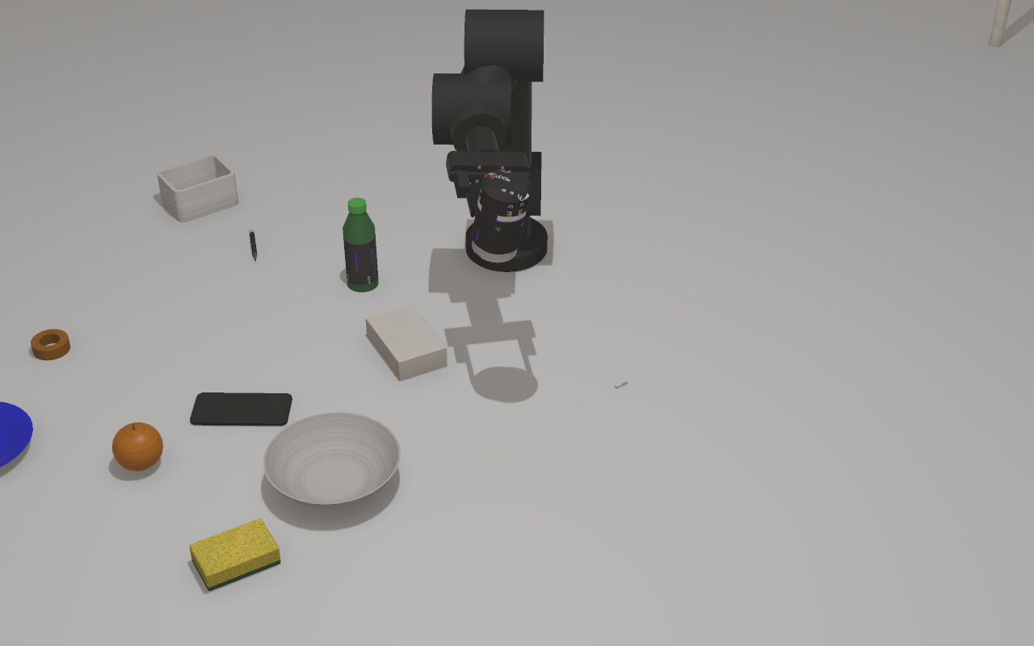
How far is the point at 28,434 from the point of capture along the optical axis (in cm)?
206.4

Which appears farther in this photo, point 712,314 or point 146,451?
point 712,314

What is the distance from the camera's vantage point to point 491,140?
6.817ft

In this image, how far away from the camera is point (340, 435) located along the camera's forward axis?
6.773 ft

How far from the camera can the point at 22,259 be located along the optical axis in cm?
246.5

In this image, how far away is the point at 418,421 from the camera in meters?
2.122

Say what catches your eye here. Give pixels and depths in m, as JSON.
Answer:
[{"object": "bin", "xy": [198, 187], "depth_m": 2.541}, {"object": "jar", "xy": [500, 216], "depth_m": 1.938}]

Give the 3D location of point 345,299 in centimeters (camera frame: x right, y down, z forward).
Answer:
(-28.8, -4.0, 237.3)

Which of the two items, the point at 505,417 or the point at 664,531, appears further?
the point at 505,417

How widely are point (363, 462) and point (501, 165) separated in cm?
47.2

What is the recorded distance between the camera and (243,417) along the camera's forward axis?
83.28 inches

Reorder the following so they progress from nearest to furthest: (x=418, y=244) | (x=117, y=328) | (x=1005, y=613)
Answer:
(x=1005, y=613), (x=117, y=328), (x=418, y=244)

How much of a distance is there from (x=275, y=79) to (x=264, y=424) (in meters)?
1.137

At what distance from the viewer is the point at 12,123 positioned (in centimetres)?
285.8

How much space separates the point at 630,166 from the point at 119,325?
39.70 inches

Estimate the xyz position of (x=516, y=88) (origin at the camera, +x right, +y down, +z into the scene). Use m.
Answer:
(-0.001, -0.361, 2.176)

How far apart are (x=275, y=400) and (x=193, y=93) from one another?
3.484 feet

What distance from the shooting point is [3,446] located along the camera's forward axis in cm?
206.6
